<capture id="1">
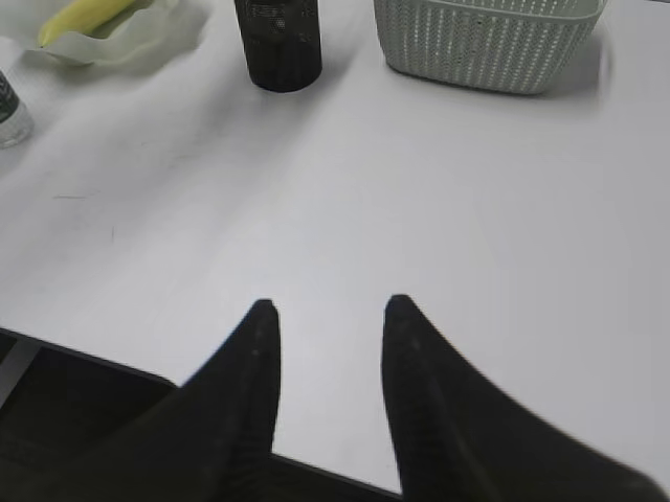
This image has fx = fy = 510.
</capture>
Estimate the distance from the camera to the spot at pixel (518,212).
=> About 40.8 cm.
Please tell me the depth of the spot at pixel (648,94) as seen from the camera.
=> About 48.3 cm from the camera.
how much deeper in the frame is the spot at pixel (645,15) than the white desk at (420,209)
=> 14.2 cm more distance.
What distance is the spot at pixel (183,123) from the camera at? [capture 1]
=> 48.3 cm from the camera.
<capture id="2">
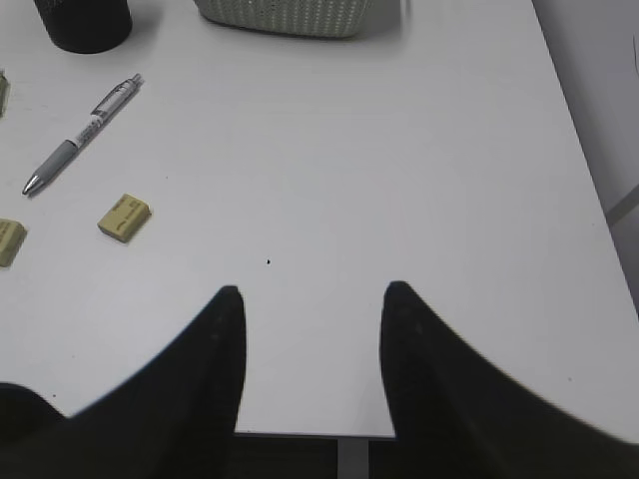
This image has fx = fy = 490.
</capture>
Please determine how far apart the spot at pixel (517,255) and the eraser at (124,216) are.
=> The distance is about 29.5 cm.
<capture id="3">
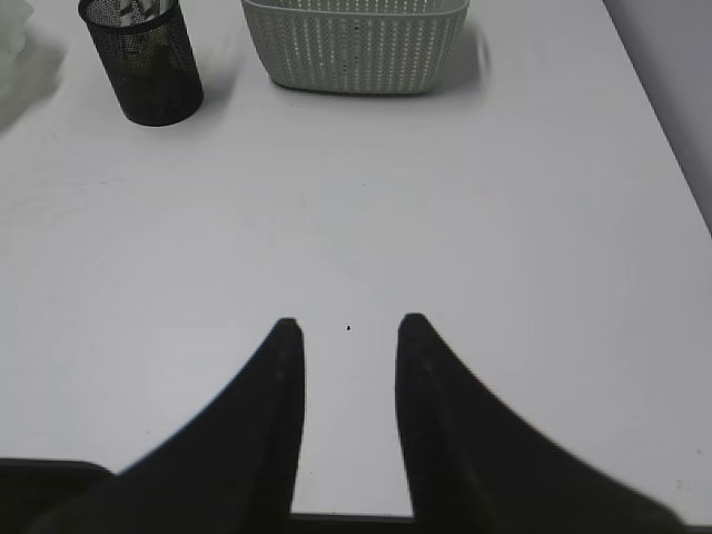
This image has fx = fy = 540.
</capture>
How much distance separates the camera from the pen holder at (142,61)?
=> Depth: 44.8 cm.
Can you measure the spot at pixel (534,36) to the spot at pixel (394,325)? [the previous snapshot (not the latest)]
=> Approximately 51.3 cm.
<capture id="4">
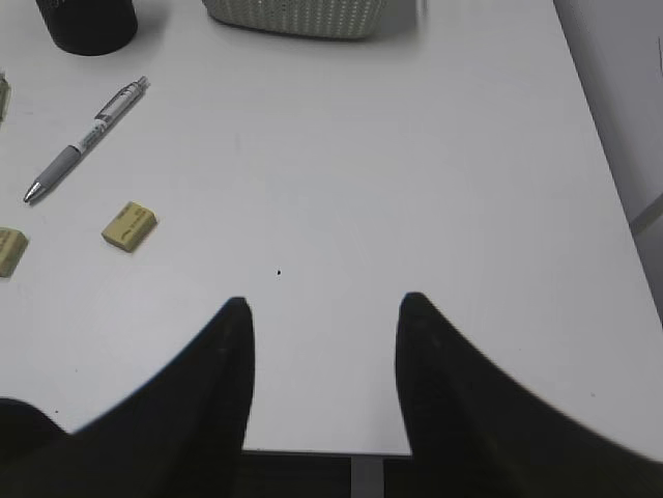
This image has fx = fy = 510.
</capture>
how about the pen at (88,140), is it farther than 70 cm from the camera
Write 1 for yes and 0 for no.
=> 0
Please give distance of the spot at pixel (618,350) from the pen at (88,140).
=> I'd say 41.2 cm.
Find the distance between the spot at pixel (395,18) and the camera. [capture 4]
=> Around 51.4 cm.
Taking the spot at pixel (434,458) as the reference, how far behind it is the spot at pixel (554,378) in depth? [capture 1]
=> That's about 25.4 cm.
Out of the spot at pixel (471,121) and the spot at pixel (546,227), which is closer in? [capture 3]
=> Closer: the spot at pixel (546,227)
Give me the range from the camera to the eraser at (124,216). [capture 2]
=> That's 35.3 cm.
